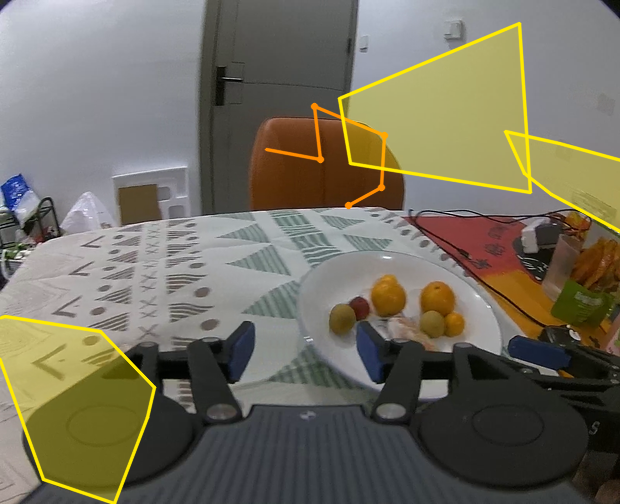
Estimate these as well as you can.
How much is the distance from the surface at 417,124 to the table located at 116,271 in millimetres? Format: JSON {"estimate_mm": 1208}
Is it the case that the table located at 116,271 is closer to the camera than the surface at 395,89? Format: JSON {"estimate": true}
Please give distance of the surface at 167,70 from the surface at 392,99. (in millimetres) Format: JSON {"estimate_mm": 1176}
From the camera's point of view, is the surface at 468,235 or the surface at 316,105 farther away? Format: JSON {"estimate": "surface at 316,105"}
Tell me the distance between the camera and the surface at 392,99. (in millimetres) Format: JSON {"estimate_mm": 1196}
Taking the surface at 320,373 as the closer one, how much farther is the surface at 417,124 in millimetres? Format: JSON {"estimate_mm": 855}
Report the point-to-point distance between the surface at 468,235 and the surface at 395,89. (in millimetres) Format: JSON {"estimate_mm": 994}
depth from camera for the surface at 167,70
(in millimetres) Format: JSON {"estimate_mm": 1153}
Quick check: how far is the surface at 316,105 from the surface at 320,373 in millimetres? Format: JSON {"estimate_mm": 1637}
